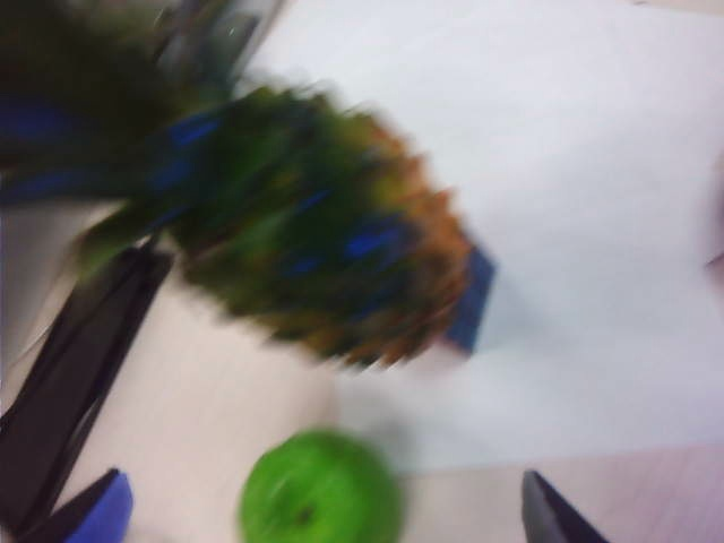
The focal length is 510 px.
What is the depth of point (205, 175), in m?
0.129
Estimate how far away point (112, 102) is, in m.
0.108
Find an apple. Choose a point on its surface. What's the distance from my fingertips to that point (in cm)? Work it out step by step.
Where the fingertips would meet: pixel (321, 478), depth ≈ 9.5 cm
Apple: pixel (321, 491), depth ≈ 23.4 cm
Ahead = object depth − fingertip depth = 23.4 − 9.5 = 13.9 cm
Right of the fingertips ≈ -1.3 cm
Down from the fingertips ≈ 6.2 cm
Total distance = √(ahead² + right² + down²) = √(13.9² + (-1.3)² + 6.2²) = 15.3 cm
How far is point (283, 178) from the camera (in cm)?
14.1
